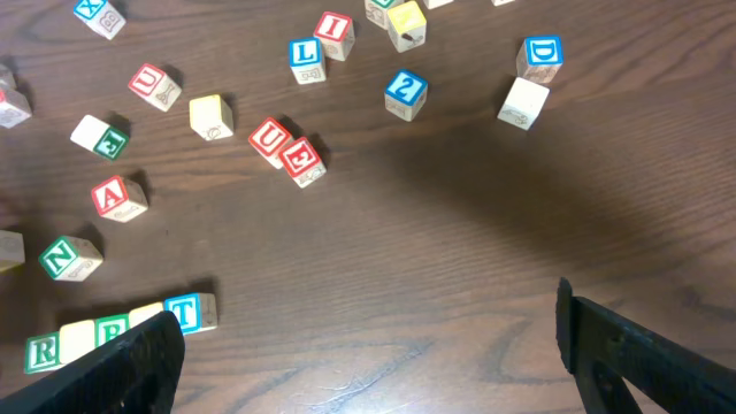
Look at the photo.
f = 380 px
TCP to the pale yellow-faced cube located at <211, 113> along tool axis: 282 mm
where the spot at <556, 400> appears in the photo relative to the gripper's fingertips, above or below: below
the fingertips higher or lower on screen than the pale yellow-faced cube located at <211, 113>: lower
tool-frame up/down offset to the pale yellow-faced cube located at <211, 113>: up by 4 mm
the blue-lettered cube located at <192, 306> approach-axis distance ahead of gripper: 171 mm
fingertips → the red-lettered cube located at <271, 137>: 275 mm
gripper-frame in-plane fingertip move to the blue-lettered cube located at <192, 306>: left by 142 mm, then down by 131 mm
